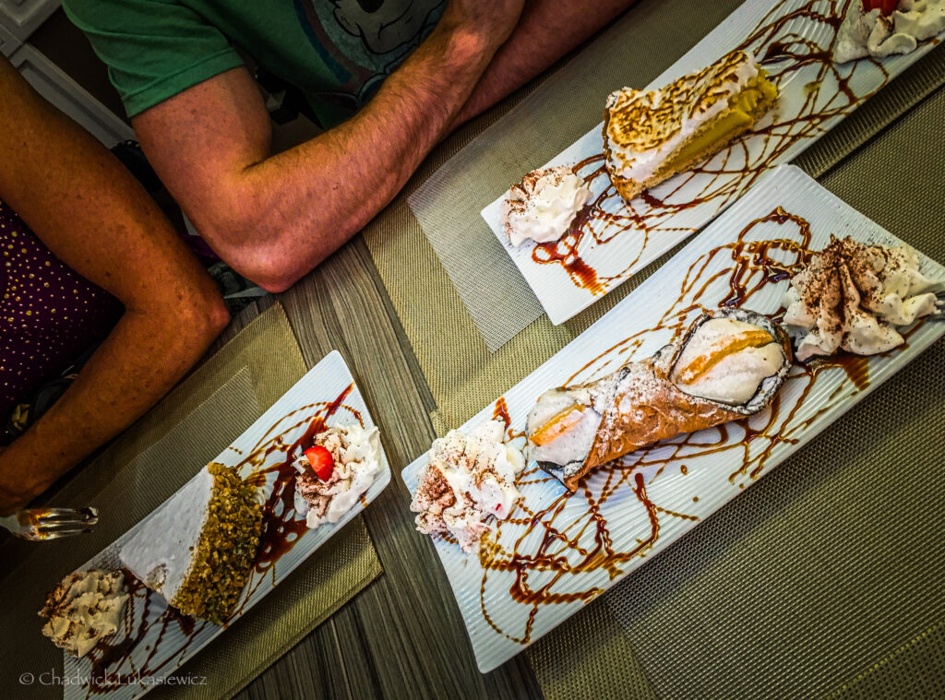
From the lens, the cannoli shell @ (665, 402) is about 12.0 inches away.
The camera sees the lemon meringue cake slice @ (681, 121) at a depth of 14.2 inches.
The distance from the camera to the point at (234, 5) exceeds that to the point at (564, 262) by 2.9 inches.
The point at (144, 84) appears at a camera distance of 17.1 inches.
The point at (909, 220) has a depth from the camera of 11.7 inches.
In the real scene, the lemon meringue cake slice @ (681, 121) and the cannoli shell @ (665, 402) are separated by 6.7 inches, point to point.
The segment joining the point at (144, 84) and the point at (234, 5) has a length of 3.4 inches.
